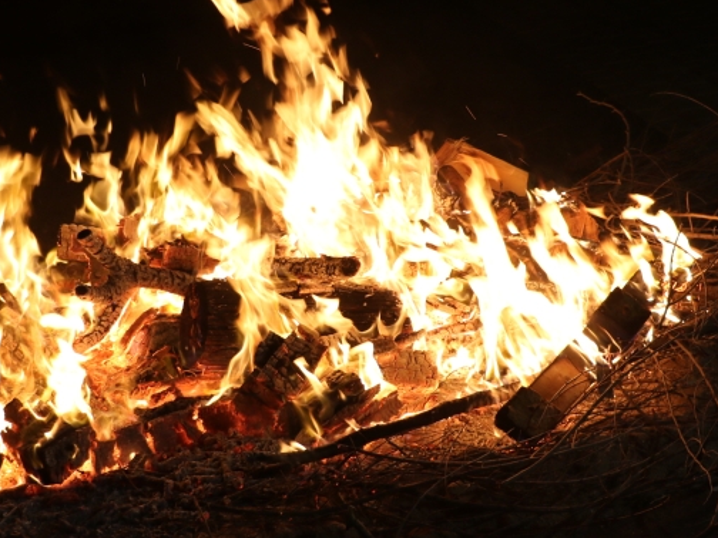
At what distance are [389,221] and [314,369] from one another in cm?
102

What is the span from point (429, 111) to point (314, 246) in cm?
284

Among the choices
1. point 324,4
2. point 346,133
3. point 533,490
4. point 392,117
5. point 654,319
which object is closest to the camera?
point 533,490

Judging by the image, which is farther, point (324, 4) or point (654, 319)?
point (324, 4)

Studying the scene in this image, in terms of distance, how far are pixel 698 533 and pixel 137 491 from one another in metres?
1.66

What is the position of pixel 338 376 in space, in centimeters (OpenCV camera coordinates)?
(-7, 36, 420)

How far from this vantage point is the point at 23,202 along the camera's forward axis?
509 centimetres

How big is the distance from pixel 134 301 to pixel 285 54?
1.76m

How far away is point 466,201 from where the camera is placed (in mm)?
5587

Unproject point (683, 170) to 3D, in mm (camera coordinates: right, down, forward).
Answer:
(1530, -468, 6012)

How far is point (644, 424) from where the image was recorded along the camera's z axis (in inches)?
161

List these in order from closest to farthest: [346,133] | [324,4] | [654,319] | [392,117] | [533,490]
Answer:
[533,490]
[654,319]
[346,133]
[392,117]
[324,4]

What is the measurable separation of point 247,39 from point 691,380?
589 centimetres

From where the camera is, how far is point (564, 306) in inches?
181

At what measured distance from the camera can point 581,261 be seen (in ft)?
15.8

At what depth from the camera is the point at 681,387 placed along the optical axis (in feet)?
14.0

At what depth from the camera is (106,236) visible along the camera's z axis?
4887 millimetres

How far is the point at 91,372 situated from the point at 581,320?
5.81ft

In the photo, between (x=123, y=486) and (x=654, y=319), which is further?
(x=654, y=319)

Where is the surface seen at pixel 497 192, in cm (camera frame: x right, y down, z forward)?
(61, -33, 553)

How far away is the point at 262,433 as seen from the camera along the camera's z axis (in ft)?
13.6

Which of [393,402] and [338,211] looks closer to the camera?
[393,402]

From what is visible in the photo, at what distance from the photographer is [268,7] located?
938cm
